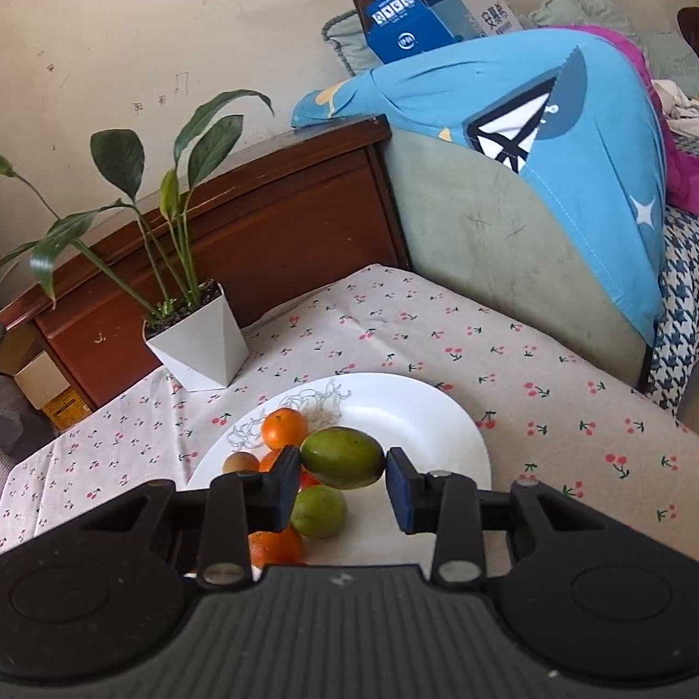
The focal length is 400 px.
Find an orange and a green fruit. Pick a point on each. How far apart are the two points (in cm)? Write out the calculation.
Orange: at (285, 428), depth: about 26.5 cm
Green fruit: at (344, 457), depth: about 13.9 cm
Gap in the image plane: about 4.0 cm
Depth gap = 26.5 - 13.9 = 12.6 cm
Straight-line distance = sqrt(gap in the image plane^2 + depth gap^2) = sqrt(4.0^2 + 12.6^2) = 13.2 cm
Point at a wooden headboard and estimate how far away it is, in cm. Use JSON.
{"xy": [297, 212], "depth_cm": 42.5}
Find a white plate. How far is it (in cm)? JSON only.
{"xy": [401, 411], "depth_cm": 26.4}
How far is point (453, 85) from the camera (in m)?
0.268
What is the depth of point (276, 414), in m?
0.272
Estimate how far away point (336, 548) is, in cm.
20.4
